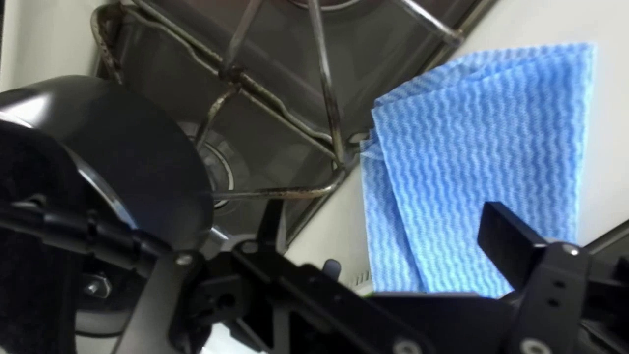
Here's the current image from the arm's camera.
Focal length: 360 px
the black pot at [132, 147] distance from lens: 20 cm
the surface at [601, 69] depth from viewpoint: 21 cm
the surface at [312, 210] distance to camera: 31 cm
